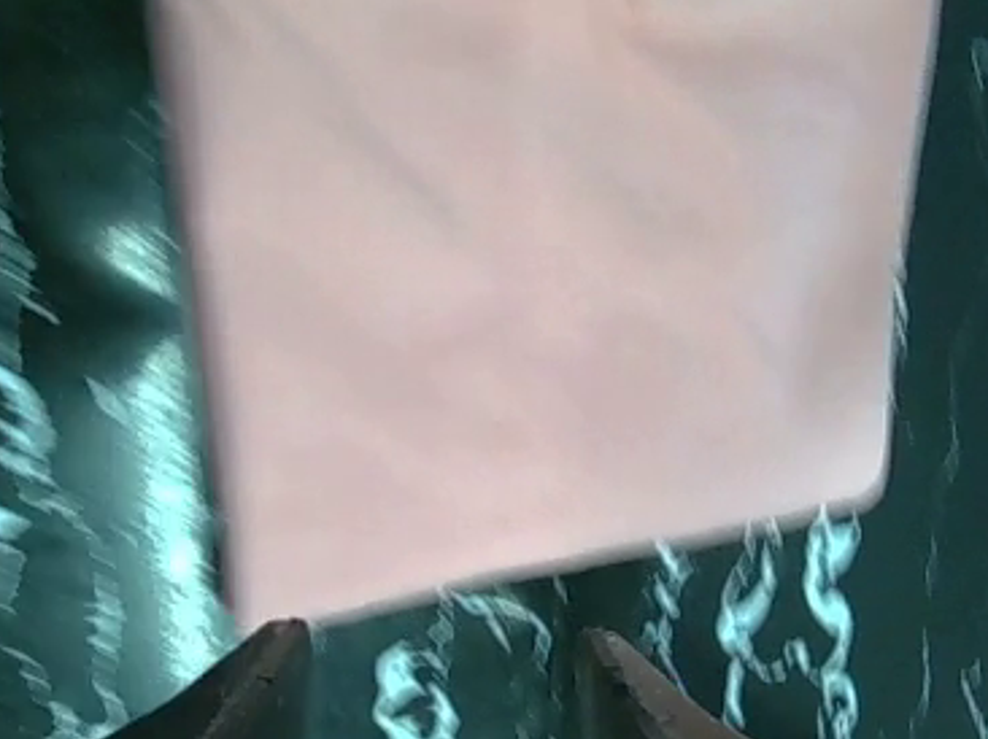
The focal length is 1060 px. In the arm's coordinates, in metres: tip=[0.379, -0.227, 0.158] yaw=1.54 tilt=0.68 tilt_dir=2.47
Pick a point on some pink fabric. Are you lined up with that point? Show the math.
Pink fabric: pixel (549, 136)
Where the gripper would land if it went straight down: (218, 439)
Offset right in the image ≈ 0.081 m
Offset up in the image ≈ 0.072 m
Image right, in the arm's axes = (cos(yaw), sin(yaw)) = (cos(1.54), sin(1.54)) = (0.031, 1.000)
Image up, in the arm's axes = (-sin(yaw), cos(yaw)) = (-1.000, 0.031)
Move = offset right * image right + offset up * image up = 0.081 * (0.031, 1.000) + 0.072 * (-1.000, 0.031) = (-0.069, 0.083) m
Target = tip + move = (0.379, -0.227) + (-0.069, 0.083) = (0.310, -0.144) m
Length of the move = sqrt((-0.069)^2 + 0.083^2) = 0.108 m
Lined up (within 0.02 m)? 0.108 >= 0.02, so no
